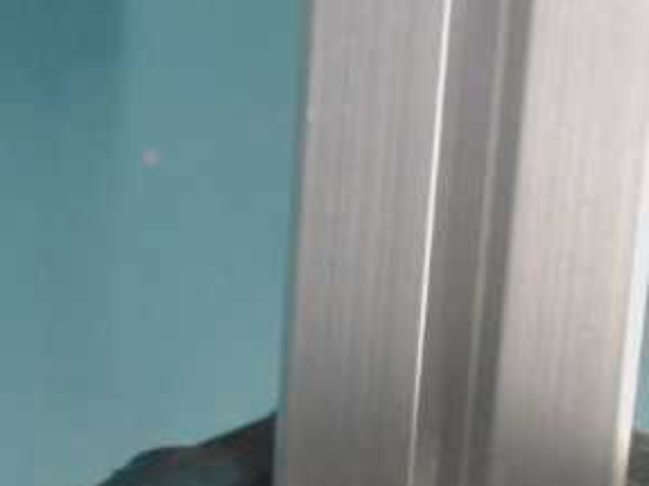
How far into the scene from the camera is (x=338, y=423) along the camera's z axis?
0.115 meters

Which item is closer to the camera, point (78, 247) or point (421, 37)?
point (421, 37)

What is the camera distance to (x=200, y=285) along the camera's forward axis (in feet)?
1.308

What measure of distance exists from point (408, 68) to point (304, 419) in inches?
1.13

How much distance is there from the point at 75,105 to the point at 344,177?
296 mm

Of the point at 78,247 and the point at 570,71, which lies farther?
the point at 78,247

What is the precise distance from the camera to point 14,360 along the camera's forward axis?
404 mm

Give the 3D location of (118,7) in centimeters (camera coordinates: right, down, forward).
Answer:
(-5.5, -6.3, 39.7)

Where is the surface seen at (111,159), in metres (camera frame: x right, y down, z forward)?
(-0.057, -0.022, 0.399)

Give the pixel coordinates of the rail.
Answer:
[471,333]

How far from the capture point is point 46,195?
0.401m

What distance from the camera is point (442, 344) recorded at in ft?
0.383

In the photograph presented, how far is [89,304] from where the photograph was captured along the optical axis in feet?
1.319

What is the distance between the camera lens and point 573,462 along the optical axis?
0.113 metres

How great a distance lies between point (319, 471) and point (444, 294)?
0.017 meters

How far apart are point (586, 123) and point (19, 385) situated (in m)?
0.314

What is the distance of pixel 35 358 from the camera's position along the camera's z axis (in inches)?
15.88
